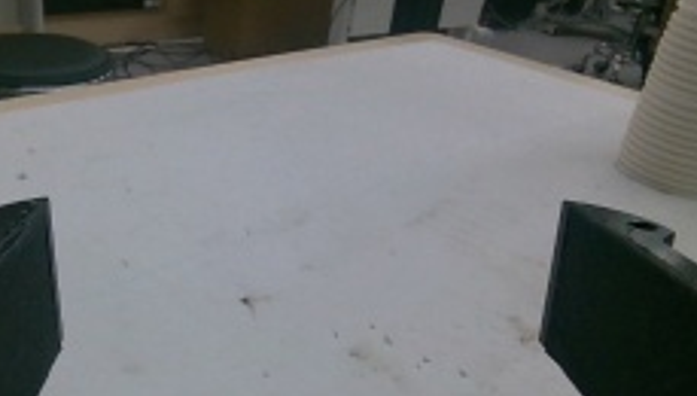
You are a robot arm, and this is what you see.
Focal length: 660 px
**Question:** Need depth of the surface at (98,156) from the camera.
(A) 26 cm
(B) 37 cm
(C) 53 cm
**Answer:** B

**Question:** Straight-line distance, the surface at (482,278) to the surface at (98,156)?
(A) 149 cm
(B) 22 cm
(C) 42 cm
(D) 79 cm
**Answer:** B

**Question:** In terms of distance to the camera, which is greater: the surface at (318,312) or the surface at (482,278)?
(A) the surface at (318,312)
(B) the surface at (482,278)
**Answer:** B

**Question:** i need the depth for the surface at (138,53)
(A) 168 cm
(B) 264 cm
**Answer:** B

